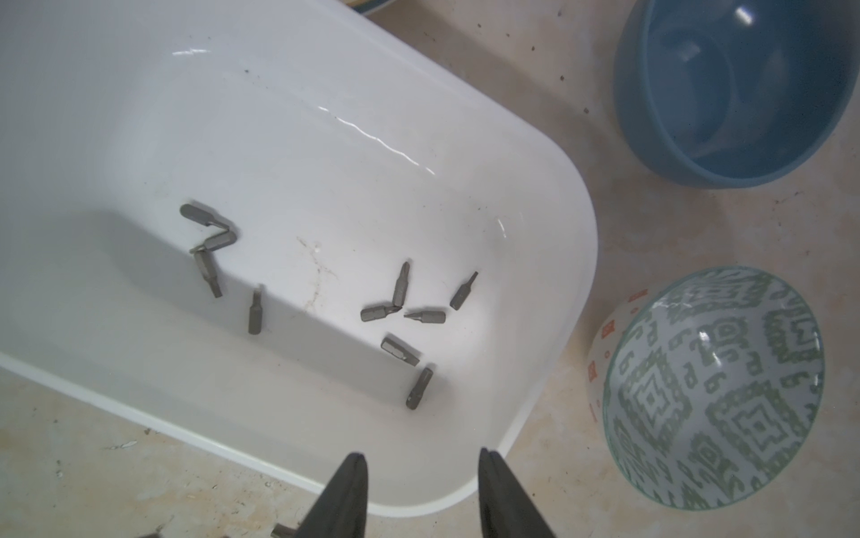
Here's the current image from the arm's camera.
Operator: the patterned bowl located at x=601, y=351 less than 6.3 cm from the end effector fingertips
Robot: no
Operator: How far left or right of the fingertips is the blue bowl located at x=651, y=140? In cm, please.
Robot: right 10.5 cm
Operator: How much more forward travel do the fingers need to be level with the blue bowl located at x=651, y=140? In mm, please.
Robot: approx. 100 mm
